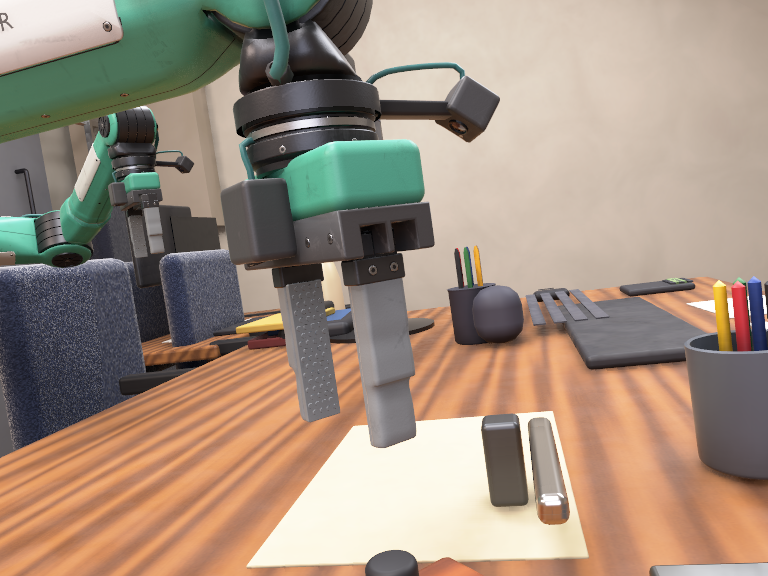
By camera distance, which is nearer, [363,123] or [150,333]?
[363,123]

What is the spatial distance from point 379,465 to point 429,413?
0.579 feet

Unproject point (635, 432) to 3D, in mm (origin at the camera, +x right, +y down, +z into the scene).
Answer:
(249, 143, 609)

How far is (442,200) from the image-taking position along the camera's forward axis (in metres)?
3.448

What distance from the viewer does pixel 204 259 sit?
2.339 meters

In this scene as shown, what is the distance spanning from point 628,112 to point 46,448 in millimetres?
3145

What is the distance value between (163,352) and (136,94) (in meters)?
1.934

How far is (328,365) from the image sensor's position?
13.24 inches

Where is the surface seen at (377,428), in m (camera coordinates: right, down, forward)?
(-0.003, 0.061, 0.269)

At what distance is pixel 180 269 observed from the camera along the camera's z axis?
2.167 m

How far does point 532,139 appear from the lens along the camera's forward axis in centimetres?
332.2

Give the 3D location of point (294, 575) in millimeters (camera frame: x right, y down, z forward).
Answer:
(-62, 200, 428)

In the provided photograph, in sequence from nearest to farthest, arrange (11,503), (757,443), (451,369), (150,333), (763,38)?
(757,443) → (11,503) → (451,369) → (150,333) → (763,38)

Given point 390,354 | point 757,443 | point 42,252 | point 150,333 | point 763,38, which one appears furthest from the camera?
point 763,38

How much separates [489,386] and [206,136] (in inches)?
124.22

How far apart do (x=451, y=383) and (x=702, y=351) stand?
18.37 inches

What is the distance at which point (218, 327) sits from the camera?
2.377m

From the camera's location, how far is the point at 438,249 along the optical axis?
11.414ft

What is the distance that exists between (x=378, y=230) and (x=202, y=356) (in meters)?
1.930

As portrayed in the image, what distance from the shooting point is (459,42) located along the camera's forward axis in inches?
131.75

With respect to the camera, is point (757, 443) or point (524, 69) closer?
point (757, 443)

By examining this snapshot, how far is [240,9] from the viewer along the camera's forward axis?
0.261 meters

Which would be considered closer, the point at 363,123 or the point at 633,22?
the point at 363,123
